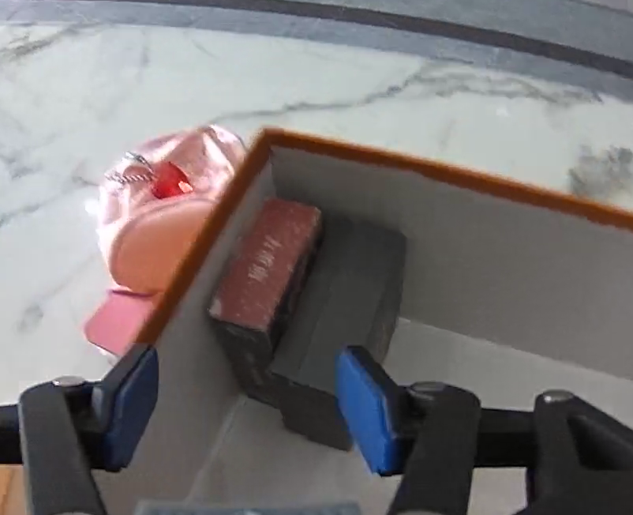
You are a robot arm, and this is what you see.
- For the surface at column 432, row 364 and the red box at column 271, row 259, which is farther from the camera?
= surface at column 432, row 364
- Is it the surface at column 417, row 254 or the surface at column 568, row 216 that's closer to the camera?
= surface at column 568, row 216
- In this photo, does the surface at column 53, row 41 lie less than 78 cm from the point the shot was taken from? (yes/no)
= yes
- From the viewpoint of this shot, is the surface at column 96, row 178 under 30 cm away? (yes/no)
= no
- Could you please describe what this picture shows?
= A black gripper with blue pads is held over an open, orange-rimmed box containing two smaller dark boxes, one with a reddish side, while shiny pink items lie beside it on a marbled surface.
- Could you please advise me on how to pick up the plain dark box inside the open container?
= Please grip it gently by its opposite sides and lift it straight up, taking care not to knock the box beside it.
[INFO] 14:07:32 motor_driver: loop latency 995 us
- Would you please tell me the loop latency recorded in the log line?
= It is 995 us.
